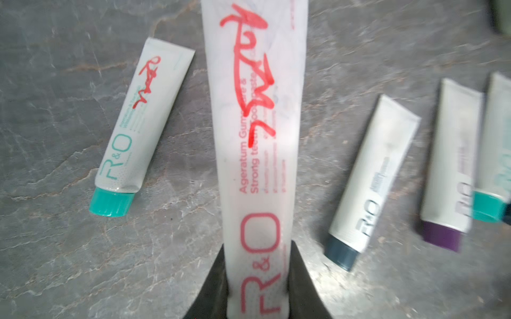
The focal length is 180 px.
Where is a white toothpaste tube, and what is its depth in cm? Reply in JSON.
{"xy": [165, 59], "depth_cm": 17.1}
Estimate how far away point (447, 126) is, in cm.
19.2
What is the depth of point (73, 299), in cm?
16.4
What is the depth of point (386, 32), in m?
0.200
